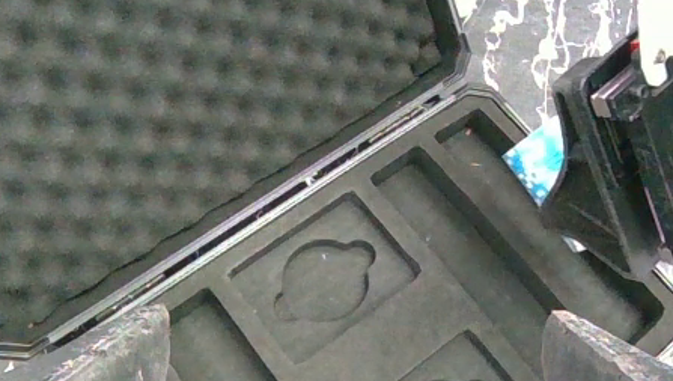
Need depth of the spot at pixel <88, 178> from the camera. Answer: 358 mm
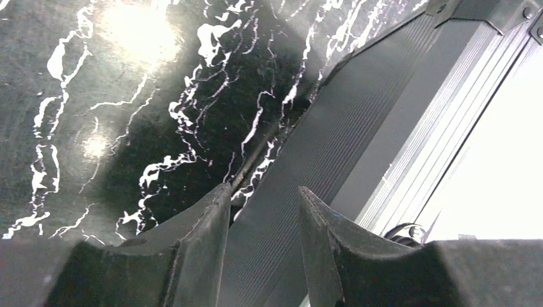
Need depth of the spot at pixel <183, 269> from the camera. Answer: 68 mm
